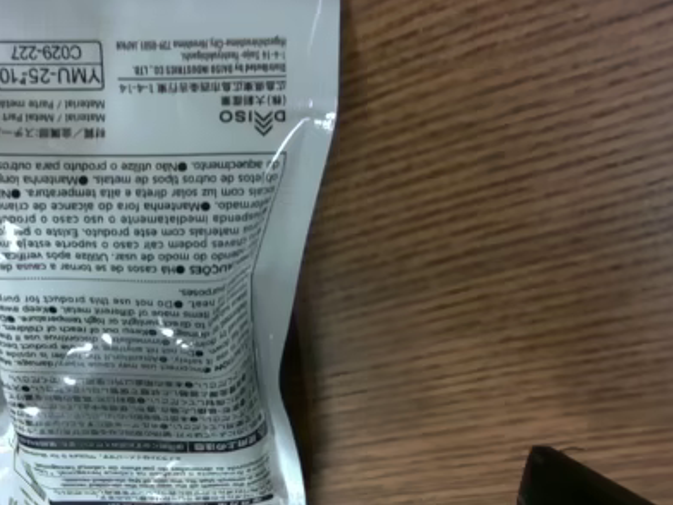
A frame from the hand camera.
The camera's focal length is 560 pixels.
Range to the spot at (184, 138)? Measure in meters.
roughly 0.079 meters
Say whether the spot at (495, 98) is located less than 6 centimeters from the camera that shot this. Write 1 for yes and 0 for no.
0
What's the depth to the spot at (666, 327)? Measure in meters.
roughly 0.108 meters
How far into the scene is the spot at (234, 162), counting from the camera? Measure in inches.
roughly 3.2 inches
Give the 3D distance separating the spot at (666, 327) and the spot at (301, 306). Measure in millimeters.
roughly 65 millimeters
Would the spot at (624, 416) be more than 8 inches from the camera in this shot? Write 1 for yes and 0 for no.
0
